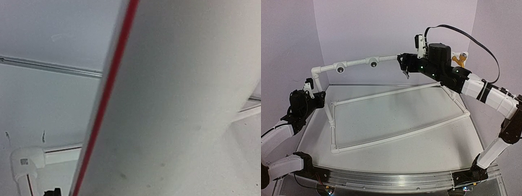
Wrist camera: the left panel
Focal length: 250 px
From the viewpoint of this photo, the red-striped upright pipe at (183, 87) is 0.044 m away.
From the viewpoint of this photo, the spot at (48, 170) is 0.353 m away.
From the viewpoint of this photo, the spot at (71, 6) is 0.485 m away.
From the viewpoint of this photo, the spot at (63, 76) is 0.528 m away.
